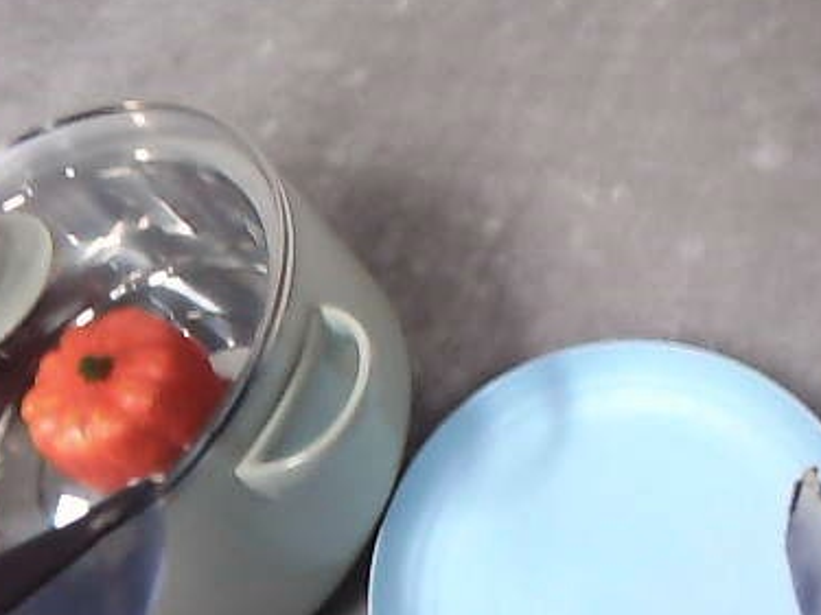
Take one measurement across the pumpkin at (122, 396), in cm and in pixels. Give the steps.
Real size ≈ 7.5 cm
Endpoints: (53, 466), (184, 335)
Size in pixels = √((184 - 53)² + (466 - 335)²) = 185 px
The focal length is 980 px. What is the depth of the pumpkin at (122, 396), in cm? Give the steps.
Depth = focal length × real size / size in pixels = 980 × 7.5 / 185 = 39.7 cm
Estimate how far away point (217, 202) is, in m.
0.445
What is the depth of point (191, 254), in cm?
48.1
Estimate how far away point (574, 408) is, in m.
0.438
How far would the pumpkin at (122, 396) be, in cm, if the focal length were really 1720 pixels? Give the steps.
Depth = focal length × real size / size in pixels = 1720 × 7.5 / 185 = 69.7 cm
